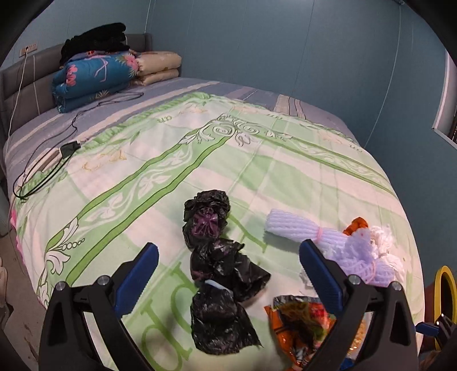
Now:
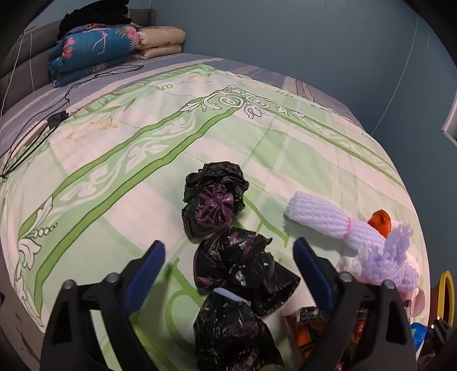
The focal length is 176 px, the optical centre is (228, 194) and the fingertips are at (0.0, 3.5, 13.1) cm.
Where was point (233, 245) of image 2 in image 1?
[216, 249]
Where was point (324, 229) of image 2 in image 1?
[294, 237]
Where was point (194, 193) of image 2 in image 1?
[191, 214]
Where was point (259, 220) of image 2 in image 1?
[242, 233]
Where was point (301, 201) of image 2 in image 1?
[274, 217]
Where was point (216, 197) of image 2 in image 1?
[205, 216]
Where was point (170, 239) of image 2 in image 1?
[174, 248]
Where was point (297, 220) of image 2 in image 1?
[271, 231]
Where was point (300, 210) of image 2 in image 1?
[272, 224]
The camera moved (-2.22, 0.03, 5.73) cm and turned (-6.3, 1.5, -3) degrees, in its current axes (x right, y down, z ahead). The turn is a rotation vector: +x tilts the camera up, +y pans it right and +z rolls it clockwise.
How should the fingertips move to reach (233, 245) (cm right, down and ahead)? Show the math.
In image 1: (216, 249)
Lens distortion: small
Corrected for the turn = (216, 249) rotated by (6.3, -1.5, 3) degrees = (209, 228)
Parallax in x = 209 - 233 = -24 px
Pixels from centre = 209 - 228 = -19 px
Depth = (focal length * move right - pixels from centre * move ahead) / parallax = (176 * (-2.22) - (-19) * 5.73) / (-24) = (-390.72 - (-108.87)) / (-24) = -281.85 / (-24) = 11.7 cm
Right of the camera ~ 0.3 cm
Down from the camera ~ 3.6 cm
From the fingertips = (right, down, depth) - fingertips = (0.3, 3.6, 11.7) - (0.0, 3.5, 13.1) = (0.3, 0.1, -1.4) cm
Between the fingers? yes
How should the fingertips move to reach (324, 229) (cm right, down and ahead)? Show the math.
In image 1: (294, 237)
Lens distortion: too large to triangulate
Depth ~ 16.1 cm
Right of the camera ~ 9.9 cm
Down from the camera ~ 3.7 cm
From the fingertips = (right, down, depth) - fingertips = (9.9, 3.7, 16.1) - (0.0, 3.5, 13.1) = (9.9, 0.2, 3.0) cm
Between the fingers? no
